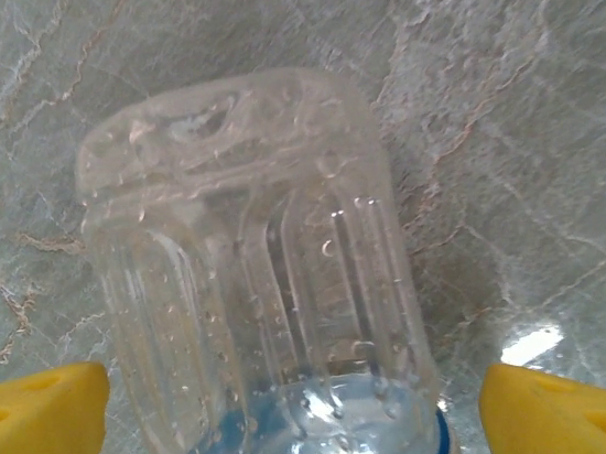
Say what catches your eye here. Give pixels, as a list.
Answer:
- clear bottle (258, 281)

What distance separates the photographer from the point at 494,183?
116 millimetres

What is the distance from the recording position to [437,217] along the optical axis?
0.12m

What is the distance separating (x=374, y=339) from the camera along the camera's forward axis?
117mm

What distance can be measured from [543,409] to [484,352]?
0.05 meters

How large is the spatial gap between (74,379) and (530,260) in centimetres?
11.2

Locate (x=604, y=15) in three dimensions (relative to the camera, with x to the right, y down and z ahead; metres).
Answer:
(0.076, -0.053, 0.108)

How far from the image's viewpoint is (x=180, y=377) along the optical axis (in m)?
0.12

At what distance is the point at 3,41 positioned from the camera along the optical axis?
131 mm

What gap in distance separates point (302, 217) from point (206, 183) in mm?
28

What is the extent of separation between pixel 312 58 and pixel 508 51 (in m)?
0.05

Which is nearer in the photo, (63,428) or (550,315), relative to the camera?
(63,428)

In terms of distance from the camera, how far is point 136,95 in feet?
0.41

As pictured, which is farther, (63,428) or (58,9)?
(58,9)

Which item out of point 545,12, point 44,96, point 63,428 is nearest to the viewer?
point 63,428

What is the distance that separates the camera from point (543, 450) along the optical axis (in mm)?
73

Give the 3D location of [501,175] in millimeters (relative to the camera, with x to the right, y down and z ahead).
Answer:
(53, -14, 115)

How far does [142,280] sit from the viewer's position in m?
0.12
